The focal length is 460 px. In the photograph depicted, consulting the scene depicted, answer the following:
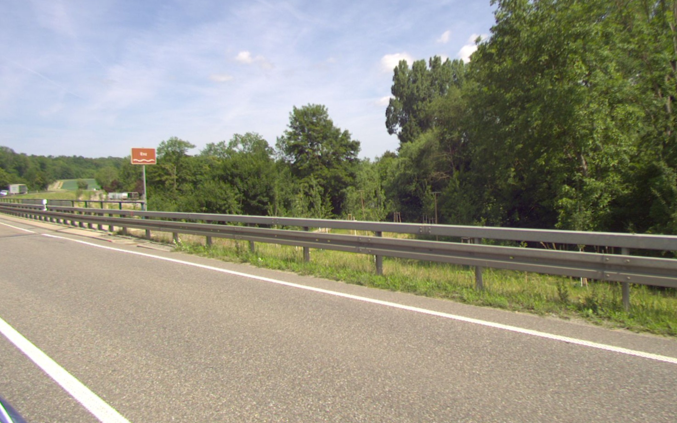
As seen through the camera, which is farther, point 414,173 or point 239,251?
point 414,173

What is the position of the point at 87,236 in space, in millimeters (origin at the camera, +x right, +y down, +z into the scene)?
(-9232, 862, 17665)

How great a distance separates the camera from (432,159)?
54727 millimetres

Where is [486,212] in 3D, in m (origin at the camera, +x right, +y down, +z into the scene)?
(13.51, 0.11, 41.16)

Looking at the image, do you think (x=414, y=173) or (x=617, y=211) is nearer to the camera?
(x=617, y=211)

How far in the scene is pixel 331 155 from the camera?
6332 cm

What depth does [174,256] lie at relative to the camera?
11.2 metres

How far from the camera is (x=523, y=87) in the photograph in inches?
961

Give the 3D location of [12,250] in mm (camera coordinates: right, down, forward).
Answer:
(-9262, 1060, 13785)

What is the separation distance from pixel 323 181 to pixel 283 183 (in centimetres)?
727

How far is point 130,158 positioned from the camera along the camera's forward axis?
58.4ft

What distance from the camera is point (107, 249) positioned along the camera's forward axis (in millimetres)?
13479

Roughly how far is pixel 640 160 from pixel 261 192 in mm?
36317

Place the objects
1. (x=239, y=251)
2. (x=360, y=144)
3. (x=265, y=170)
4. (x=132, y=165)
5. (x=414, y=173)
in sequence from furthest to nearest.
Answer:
(x=360, y=144)
(x=414, y=173)
(x=265, y=170)
(x=132, y=165)
(x=239, y=251)

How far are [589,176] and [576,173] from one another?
0.85m

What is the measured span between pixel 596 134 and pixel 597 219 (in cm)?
537

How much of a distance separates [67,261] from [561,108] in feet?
67.7

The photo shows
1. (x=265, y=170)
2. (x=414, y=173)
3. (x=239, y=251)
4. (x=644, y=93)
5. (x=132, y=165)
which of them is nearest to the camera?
(x=239, y=251)

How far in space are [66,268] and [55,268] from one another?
1.19ft

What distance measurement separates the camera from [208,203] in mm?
47698

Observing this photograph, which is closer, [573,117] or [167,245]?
[167,245]

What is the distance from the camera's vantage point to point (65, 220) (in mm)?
21362

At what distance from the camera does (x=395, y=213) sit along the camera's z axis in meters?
58.2
